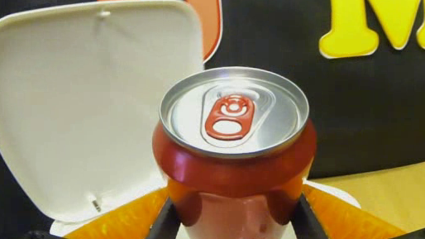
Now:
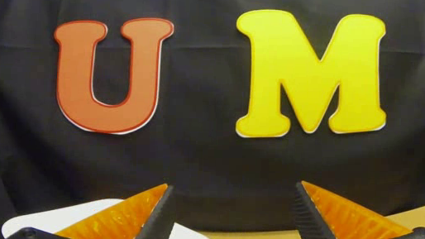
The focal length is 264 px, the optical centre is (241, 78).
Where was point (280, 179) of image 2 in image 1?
[367, 109]
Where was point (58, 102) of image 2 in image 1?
hidden
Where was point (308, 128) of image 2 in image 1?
[397, 44]
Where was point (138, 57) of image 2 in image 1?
out of view
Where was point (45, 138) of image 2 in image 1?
hidden
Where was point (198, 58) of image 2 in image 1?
out of view
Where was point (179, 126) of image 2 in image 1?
[253, 53]
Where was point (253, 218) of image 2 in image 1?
[340, 156]
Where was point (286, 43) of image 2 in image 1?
out of view
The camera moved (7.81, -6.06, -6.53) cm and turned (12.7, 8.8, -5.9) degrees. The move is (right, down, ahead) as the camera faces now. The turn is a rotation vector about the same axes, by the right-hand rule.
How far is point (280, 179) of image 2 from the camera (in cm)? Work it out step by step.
In image 1: (367, 109)
Lens distortion: too large to triangulate
Depth by eye: about 54.3 cm
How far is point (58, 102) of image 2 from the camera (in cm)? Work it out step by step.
In image 1: hidden, so can't triangulate
Depth by eye: about 52.9 cm
